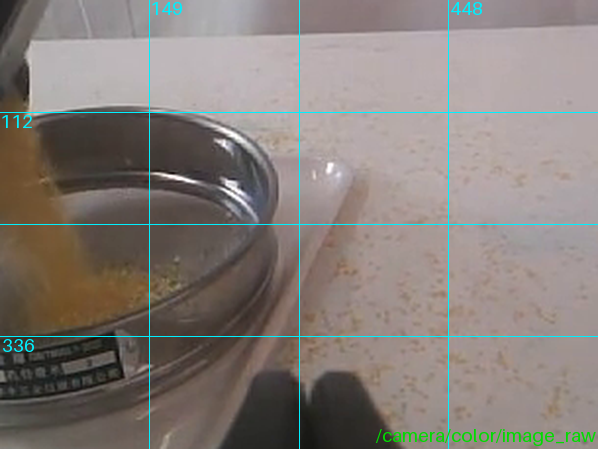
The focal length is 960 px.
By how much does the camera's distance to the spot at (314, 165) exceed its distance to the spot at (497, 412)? Roughly 181 mm.
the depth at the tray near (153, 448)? Roughly 380 mm.
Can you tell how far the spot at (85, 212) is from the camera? Roughly 538 mm.
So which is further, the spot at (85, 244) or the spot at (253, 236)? The spot at (85, 244).
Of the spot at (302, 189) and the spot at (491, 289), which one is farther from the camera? The spot at (302, 189).
